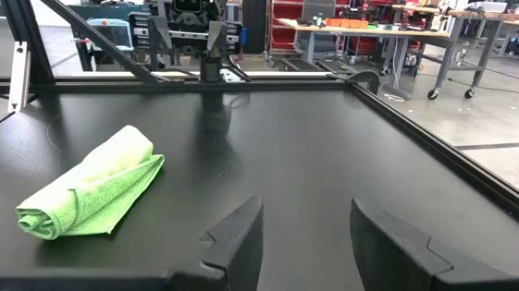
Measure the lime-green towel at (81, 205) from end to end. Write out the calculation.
Real size ≈ 15.5 cm
Opposite edges: (39, 237), (151, 154)
Size in the image = √((151 − 39)² + (237 − 154)²) = 139 px
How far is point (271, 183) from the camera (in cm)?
40.0
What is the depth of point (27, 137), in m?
0.46
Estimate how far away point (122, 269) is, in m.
0.27
